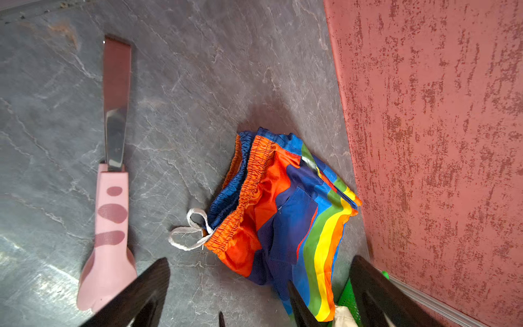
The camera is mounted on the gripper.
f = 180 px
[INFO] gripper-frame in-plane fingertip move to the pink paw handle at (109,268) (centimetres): left 13.7 / down 7.0
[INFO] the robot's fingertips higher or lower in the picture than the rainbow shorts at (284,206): lower
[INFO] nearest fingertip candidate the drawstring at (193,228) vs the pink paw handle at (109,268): pink paw handle
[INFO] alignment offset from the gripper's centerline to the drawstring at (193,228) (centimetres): left 8.9 / down 10.3
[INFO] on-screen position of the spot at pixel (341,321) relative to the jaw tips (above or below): below
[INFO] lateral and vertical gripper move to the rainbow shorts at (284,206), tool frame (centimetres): right 4.4 / down 11.1
